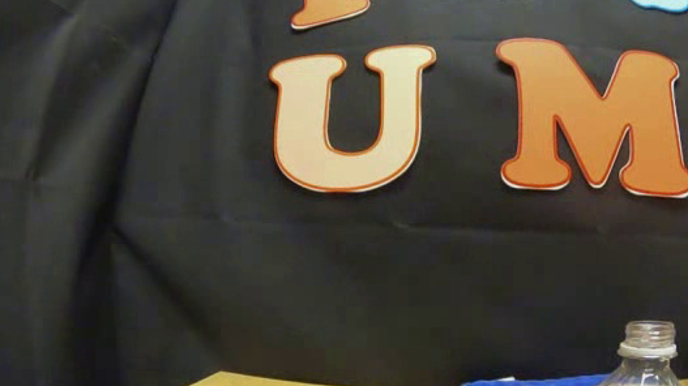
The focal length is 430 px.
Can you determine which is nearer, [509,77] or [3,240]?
[3,240]

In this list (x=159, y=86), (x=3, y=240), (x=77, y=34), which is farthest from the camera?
(x=159, y=86)

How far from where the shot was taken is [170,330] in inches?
31.09

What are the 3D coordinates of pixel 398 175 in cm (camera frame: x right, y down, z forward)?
(9.8, -3.7, 74.6)

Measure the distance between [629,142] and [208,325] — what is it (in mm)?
928

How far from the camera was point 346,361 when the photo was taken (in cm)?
69.5

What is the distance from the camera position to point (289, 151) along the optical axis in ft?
2.658

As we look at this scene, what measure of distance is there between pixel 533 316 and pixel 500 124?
1.294 feet

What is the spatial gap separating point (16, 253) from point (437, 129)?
82.1cm

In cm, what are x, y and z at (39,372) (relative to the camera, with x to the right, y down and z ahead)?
(-58.7, 36.4, 56.8)

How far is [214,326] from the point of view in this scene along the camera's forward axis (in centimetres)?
76.5

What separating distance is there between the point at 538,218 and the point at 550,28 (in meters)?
0.465

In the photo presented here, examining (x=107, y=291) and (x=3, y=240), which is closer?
(x=3, y=240)

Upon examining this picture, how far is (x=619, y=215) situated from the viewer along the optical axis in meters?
0.644

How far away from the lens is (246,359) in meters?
0.738

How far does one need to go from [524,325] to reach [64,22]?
1.134 metres

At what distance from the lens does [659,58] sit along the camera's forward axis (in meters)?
0.672

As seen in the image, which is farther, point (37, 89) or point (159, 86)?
point (159, 86)

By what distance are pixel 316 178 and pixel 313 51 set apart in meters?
0.326

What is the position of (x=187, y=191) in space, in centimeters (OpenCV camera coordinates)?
(-33.3, -1.1, 84.6)

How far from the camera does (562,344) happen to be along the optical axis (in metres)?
0.620

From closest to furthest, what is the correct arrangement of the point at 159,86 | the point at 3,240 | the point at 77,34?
1. the point at 3,240
2. the point at 77,34
3. the point at 159,86

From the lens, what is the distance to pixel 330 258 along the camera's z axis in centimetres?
74.1
